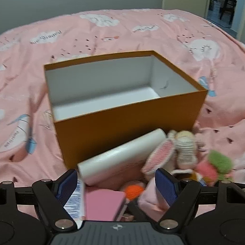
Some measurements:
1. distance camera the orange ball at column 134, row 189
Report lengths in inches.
11.6 inches
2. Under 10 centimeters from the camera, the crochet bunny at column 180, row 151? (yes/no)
no
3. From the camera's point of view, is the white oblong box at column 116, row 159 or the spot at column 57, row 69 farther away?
the spot at column 57, row 69
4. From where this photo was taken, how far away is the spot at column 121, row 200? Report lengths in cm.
26.2 centimeters
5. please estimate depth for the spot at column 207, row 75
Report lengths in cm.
47.4 centimeters
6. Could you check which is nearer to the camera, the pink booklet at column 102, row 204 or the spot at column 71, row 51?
the pink booklet at column 102, row 204
